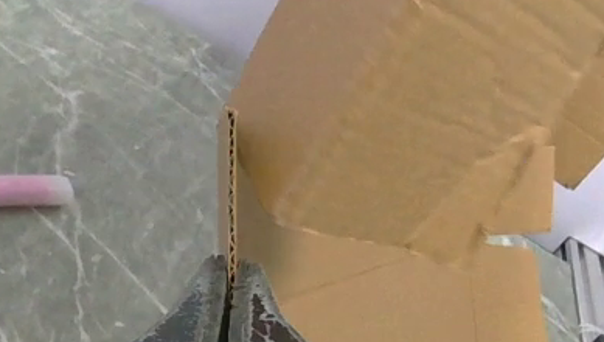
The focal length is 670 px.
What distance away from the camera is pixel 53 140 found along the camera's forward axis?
1.656ft

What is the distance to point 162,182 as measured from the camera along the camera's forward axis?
530 mm

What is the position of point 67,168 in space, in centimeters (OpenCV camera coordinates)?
(-17.4, -0.2, 48.6)

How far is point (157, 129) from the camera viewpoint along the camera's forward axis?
0.59m

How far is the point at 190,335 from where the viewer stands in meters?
0.10

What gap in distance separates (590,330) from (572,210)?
189 mm

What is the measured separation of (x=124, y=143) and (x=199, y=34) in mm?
283

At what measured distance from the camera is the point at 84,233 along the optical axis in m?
0.44

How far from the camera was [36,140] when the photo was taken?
0.49m

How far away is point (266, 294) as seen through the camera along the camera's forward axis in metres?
0.12

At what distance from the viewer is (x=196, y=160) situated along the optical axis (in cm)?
57.8

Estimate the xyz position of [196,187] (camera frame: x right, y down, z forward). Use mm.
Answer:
(-87, 14, 547)

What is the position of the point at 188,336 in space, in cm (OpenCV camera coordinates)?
(-1.6, 2.4, 9.5)

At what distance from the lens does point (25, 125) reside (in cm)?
50.4

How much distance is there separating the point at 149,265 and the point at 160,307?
36 mm
